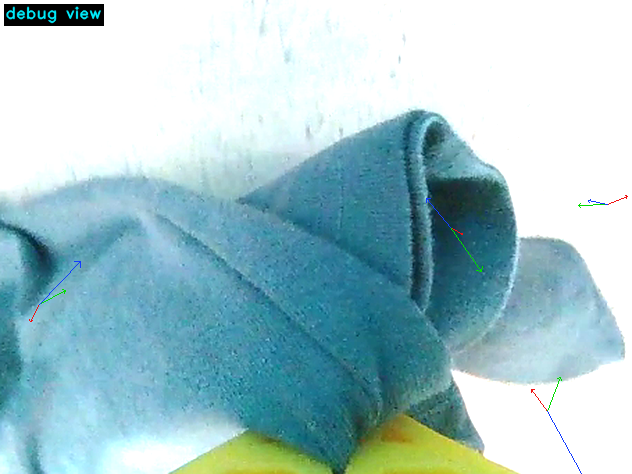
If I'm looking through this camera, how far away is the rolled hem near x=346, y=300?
9 cm.

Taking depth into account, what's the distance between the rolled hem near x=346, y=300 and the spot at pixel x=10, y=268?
28 cm.

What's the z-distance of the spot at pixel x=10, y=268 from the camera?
31 cm.

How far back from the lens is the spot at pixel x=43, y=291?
30 cm.

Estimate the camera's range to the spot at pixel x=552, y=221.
23 cm.

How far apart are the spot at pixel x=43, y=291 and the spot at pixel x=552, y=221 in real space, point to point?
26 cm.

